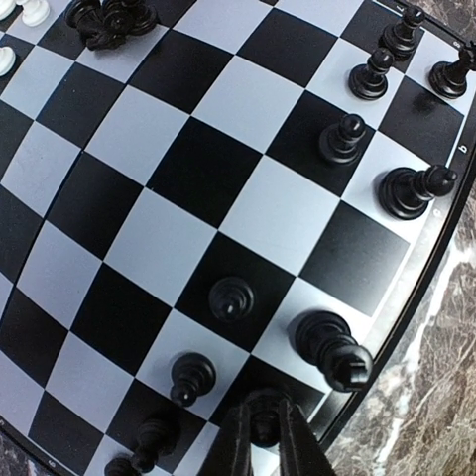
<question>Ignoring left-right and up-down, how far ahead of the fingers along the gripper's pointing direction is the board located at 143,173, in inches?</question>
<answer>2.2</answer>
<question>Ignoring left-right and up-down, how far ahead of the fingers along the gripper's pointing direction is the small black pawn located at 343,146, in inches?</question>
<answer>2.0</answer>
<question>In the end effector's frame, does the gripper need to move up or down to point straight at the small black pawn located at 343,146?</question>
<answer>up</answer>
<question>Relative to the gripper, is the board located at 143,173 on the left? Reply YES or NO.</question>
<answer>YES</answer>
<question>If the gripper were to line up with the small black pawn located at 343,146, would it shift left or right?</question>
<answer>right</answer>
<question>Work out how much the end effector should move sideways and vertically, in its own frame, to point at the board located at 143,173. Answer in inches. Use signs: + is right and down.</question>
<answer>[-1.7, -2.4]</answer>
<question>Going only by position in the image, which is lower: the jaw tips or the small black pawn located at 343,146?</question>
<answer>the jaw tips</answer>
